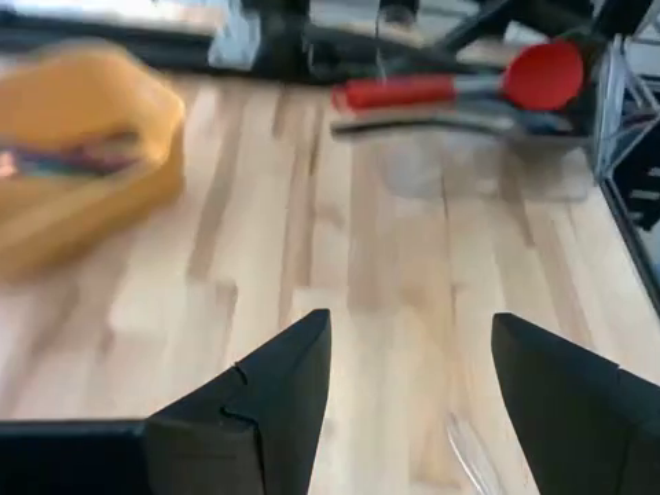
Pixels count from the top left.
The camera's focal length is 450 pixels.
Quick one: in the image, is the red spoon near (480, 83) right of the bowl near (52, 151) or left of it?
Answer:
Right.
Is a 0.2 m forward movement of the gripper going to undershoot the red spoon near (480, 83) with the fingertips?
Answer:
Yes.
